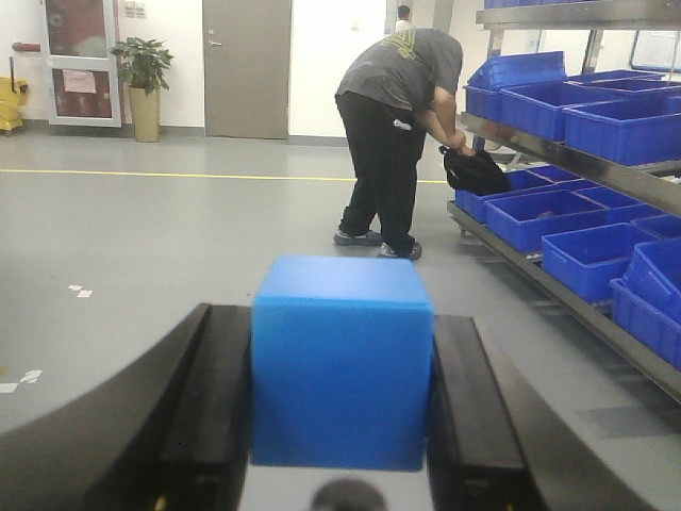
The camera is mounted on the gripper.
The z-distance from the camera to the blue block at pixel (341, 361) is 98 millimeters.
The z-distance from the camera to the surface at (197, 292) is 2251 millimeters.
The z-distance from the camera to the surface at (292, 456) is 105 millimeters.
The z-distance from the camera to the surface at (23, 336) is 1872 millimeters.
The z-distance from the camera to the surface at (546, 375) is 1858 millimeters.
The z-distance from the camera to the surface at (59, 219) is 2941 millimeters.
